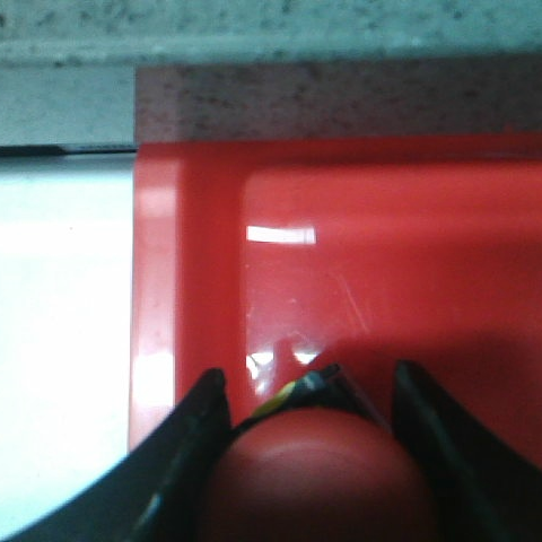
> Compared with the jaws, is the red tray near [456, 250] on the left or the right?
Confirmed: right.
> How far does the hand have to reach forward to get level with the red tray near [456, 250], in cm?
Estimated 5.7 centimeters.
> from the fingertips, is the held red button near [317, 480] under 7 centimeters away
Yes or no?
Yes.
